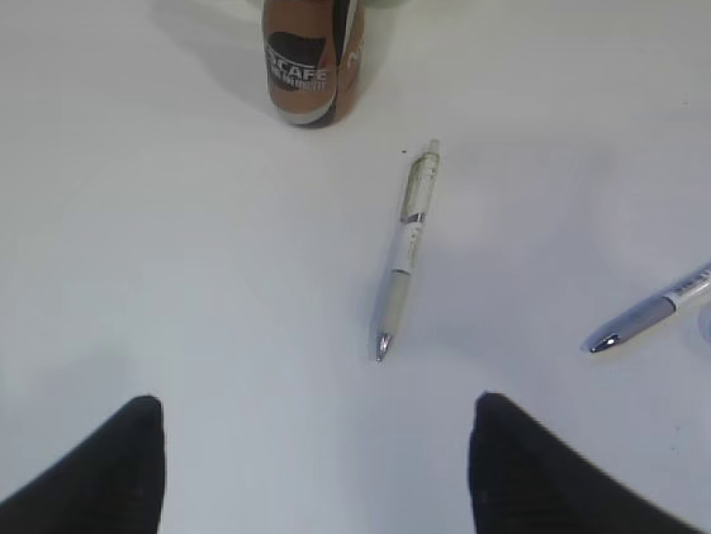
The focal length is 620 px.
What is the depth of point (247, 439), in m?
0.341
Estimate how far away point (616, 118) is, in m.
0.408
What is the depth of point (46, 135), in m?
0.404
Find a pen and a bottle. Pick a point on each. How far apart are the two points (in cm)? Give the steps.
Pen: pixel (425, 168), depth ≈ 38.7 cm
Bottle: pixel (312, 28), depth ≈ 32.1 cm
Difference across the image ≈ 9.3 cm
Depth difference = 38.7 − 32.1 = 6.6 cm
Distance = √(difference across the image² + depth difference²) = √(9.3² + 6.6²) = 11.4 cm
